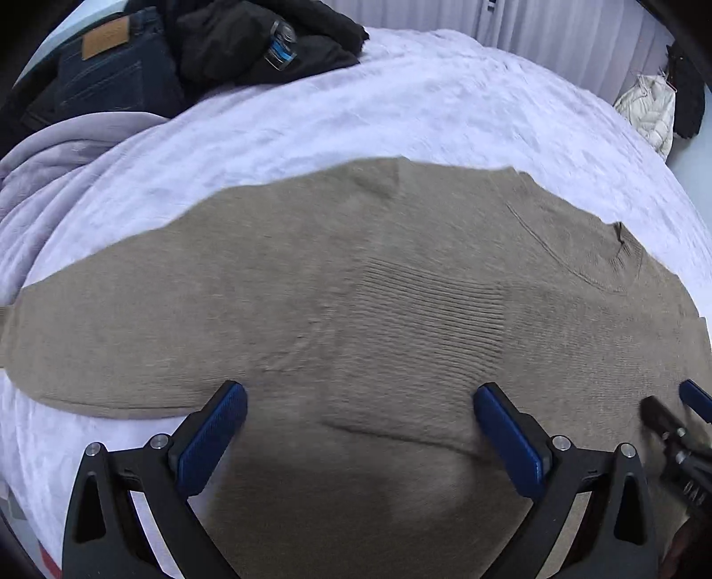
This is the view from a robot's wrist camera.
- how far apart the tan knit sweater at (356, 311) and the point at (309, 211)
(Unit: centimetres) Round it. Answer in JSON.
- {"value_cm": 7}
- How far does the camera sit from the tan knit sweater at (356, 311), in centimetres? Round it. Answer in JSON.
- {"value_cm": 12}
- The point at (347, 409) is how far from the camera, in centimetres? Round it. Answer in JSON.
- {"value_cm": 10}
- how far away is the lavender bed cover at (400, 111) from the camera in this shot
(Unit: centimetres) Round it. Answer in JSON.
- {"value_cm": 24}
- Give the depth of the point at (438, 162) relative to the camera. (Unit: centimetres) Round it. Answer in JSON.
- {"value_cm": 19}
- From this vantage point, how far off is the point at (364, 383), in centimetres? Round it. Answer in JSON.
- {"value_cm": 10}
